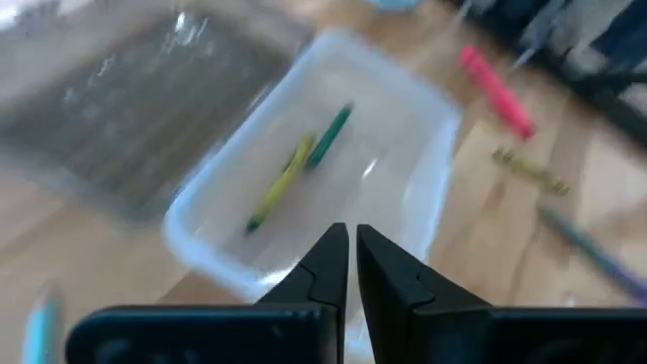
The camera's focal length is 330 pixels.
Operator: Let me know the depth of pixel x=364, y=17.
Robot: Depth: 375mm.
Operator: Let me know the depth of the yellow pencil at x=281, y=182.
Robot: Depth: 219mm.
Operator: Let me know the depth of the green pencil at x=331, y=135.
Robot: Depth: 253mm.
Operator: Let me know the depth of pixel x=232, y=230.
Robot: Depth: 195mm.
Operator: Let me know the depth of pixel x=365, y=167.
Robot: Depth: 256mm.
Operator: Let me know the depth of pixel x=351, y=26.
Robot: Depth: 354mm.
